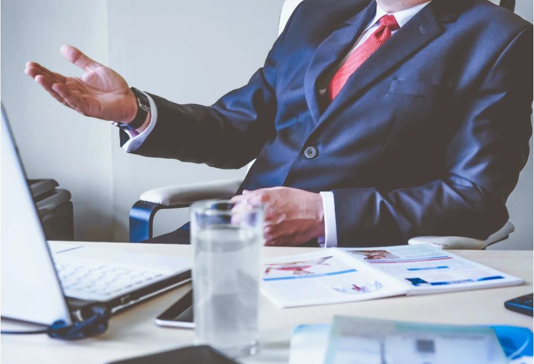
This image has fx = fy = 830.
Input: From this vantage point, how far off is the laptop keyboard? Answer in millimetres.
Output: 1054 millimetres
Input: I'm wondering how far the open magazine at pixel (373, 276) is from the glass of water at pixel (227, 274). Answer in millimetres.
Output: 300 millimetres
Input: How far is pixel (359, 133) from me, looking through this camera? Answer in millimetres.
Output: 1675 millimetres
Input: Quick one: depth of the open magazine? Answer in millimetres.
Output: 1124 millimetres
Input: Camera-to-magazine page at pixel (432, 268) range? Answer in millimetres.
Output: 1171 millimetres
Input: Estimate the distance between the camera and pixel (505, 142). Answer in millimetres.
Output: 1605 millimetres
